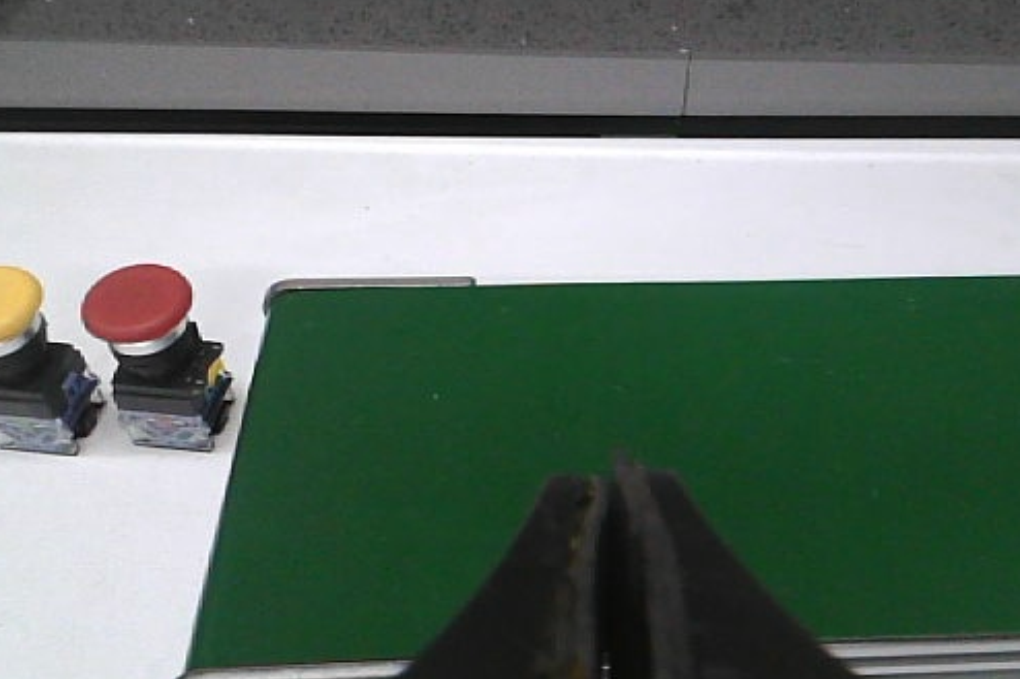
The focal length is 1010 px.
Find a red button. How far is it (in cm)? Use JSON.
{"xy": [135, 302], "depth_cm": 37.5}
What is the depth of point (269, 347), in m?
0.370
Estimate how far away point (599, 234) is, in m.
0.519
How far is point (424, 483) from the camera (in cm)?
33.0
